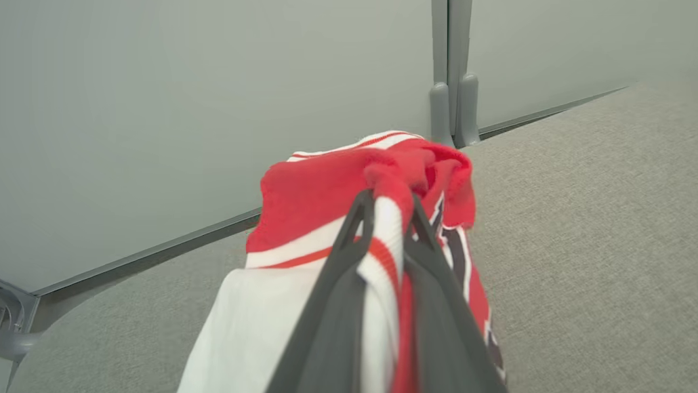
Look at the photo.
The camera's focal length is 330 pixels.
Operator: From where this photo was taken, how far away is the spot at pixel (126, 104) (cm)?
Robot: 51.7 centimetres.
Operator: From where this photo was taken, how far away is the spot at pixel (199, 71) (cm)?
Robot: 51.1 centimetres.
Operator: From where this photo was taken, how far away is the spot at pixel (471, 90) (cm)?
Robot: 66.4 centimetres.
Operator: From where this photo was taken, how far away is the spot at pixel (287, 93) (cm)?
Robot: 57.7 centimetres.
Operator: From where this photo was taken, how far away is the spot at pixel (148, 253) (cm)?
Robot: 75.5 centimetres.
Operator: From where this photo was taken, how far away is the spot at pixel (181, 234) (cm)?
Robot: 74.4 centimetres.
